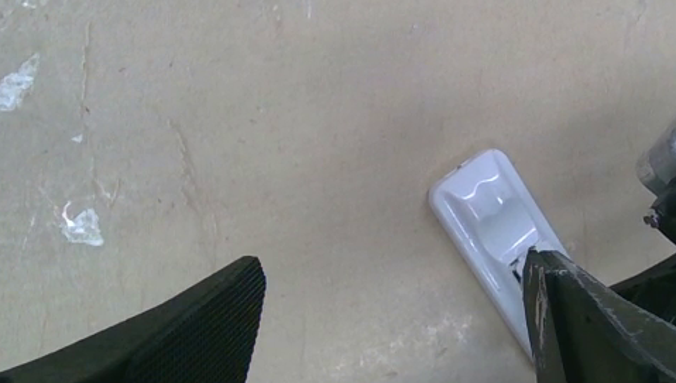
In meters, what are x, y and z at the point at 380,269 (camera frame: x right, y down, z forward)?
(0.023, 0.041, 0.323)

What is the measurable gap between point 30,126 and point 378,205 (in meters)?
0.166

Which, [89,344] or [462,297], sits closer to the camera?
[89,344]

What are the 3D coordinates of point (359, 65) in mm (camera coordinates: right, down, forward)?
(12, -66, 319)

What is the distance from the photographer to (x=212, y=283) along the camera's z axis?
129 millimetres

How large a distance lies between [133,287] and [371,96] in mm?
148

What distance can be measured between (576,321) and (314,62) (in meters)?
0.229

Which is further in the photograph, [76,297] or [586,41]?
[586,41]

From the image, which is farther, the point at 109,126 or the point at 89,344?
the point at 109,126

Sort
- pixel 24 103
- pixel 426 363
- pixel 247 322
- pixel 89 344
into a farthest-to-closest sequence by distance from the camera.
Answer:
pixel 426 363
pixel 24 103
pixel 247 322
pixel 89 344

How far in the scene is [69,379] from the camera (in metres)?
0.084

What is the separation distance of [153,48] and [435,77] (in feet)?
0.467

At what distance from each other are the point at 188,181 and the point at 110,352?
0.219 meters

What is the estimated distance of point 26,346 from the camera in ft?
0.979

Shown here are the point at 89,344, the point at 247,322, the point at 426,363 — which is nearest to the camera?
the point at 89,344

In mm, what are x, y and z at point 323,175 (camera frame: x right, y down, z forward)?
(-6, -8, 317)

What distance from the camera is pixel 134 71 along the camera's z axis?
0.303 metres

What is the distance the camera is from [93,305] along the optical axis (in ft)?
0.992

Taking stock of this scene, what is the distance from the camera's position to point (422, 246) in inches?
12.83

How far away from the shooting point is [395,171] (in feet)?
1.059

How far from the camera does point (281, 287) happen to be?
315 millimetres

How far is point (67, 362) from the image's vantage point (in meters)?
0.093

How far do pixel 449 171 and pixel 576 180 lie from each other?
7.9cm
